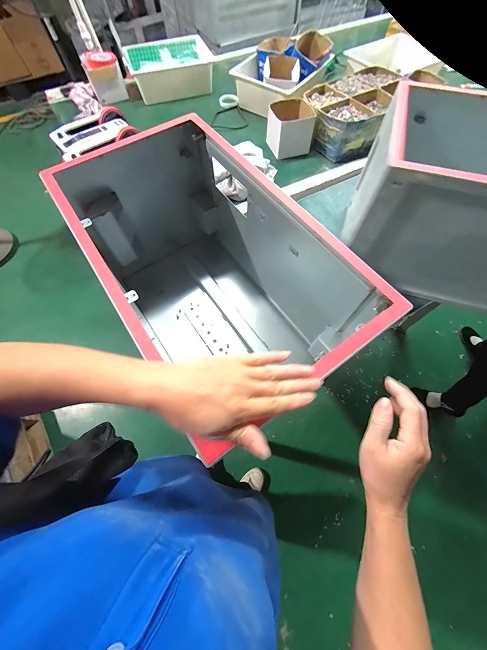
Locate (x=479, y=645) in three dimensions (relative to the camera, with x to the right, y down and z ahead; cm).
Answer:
(81.6, 110.7, 87.1)

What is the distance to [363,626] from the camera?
0.240m

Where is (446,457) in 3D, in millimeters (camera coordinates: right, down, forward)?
(927, 604, 1150)

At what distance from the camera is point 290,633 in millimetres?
919

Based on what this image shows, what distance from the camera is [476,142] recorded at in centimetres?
59.2

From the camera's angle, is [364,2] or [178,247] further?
[364,2]

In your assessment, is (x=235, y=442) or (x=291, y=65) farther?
(x=291, y=65)

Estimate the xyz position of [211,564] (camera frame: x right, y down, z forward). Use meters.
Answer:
(-0.027, 0.201, 0.212)

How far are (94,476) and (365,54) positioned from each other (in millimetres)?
1873

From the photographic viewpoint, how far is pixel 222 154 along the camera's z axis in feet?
1.657

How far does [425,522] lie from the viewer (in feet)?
3.648

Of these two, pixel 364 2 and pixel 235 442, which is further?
pixel 364 2

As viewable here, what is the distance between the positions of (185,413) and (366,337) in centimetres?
21.9

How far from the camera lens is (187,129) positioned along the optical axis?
510mm

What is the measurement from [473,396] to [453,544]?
59.1 centimetres

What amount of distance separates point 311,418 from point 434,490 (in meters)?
0.628

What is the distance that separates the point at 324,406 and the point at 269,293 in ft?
2.657

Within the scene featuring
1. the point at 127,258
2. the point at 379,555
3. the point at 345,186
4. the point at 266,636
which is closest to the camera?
the point at 266,636

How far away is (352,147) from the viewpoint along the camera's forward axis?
2.940ft

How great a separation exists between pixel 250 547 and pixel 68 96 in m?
1.768

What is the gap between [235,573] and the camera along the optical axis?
0.723 feet

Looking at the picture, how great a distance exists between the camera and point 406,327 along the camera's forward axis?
54.55 inches

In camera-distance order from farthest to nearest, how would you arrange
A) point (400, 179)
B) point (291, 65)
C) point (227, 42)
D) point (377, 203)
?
point (227, 42) → point (291, 65) → point (377, 203) → point (400, 179)
